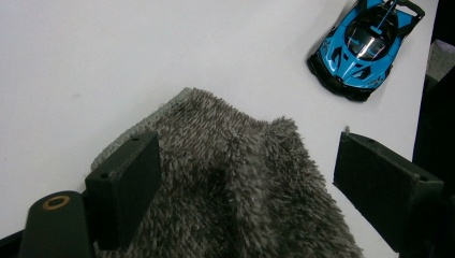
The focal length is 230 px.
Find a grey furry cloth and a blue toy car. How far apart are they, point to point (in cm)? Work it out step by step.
Grey furry cloth: at (244, 204), depth ≈ 9.3 cm
Blue toy car: at (350, 62), depth ≈ 21.0 cm
Gap in the image plane ≈ 13.9 cm
Depth gap = 21.0 - 9.3 = 11.7 cm
Distance = sqrt(gap in the image plane^2 + depth gap^2) = sqrt(13.9^2 + 11.7^2) = 18.2 cm
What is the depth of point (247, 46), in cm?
22.3
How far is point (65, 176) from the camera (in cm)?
14.4
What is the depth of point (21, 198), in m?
0.135
